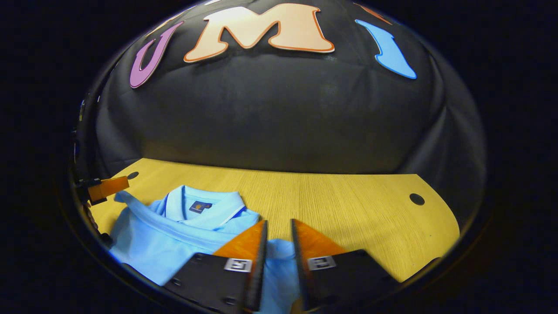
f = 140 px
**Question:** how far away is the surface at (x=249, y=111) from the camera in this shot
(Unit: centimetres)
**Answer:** ~28.4 centimetres.

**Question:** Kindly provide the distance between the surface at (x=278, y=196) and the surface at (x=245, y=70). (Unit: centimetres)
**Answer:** ~31.2 centimetres.

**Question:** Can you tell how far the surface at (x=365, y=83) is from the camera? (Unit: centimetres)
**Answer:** ~23.1 centimetres.

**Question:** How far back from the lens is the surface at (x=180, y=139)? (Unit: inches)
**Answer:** ~12.6 inches.

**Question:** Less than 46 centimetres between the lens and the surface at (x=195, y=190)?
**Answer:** Yep.

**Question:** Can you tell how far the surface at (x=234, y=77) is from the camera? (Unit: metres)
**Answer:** ~0.243 metres.

